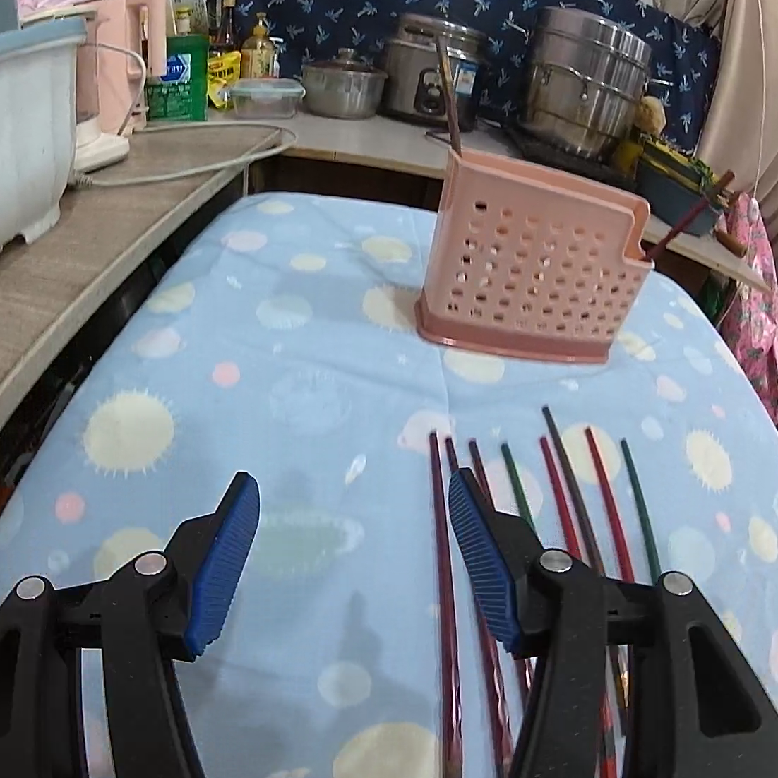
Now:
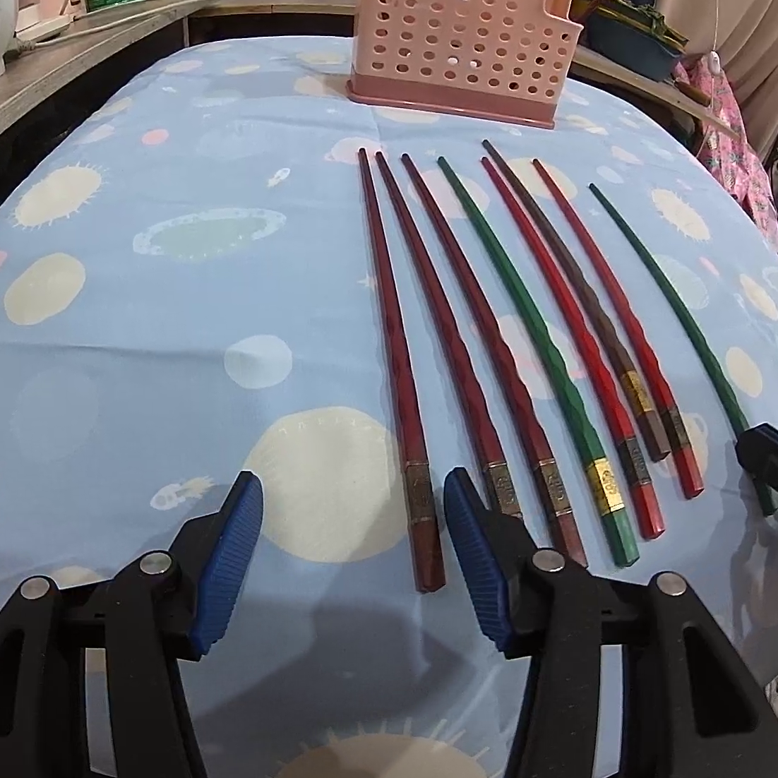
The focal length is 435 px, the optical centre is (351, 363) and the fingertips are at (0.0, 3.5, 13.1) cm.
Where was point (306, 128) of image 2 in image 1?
[379, 389]
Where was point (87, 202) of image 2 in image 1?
[163, 459]
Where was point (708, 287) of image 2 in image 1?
[717, 551]
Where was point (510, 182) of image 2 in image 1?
[563, 471]
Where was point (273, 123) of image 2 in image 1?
[346, 375]
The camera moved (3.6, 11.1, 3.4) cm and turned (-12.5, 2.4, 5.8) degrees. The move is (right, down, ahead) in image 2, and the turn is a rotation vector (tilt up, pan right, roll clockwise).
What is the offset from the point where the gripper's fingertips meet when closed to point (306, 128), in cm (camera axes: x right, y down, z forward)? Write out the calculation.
Same point in image 1: (379, 389)
Lens distortion: too large to triangulate
Depth ≈ 26.5 cm
Right of the camera ≈ -3.1 cm
Down from the camera ≈ -16.0 cm
From the fingertips = (right, down, depth) − fingertips = (-3.1, -16.0, 26.5) − (0.0, 3.5, 13.1) = (-3.1, -19.5, 13.4) cm
Between the fingers? no
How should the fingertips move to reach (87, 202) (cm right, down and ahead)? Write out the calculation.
Same point in image 1: (163, 459)
Lens distortion: too large to triangulate
Depth ≈ 20.8 cm
Right of the camera ≈ -15.5 cm
Down from the camera ≈ -9.4 cm
From the fingertips = (right, down, depth) − fingertips = (-15.5, -9.4, 20.8) − (0.0, 3.5, 13.1) = (-15.5, -12.9, 7.7) cm
Between the fingers? no
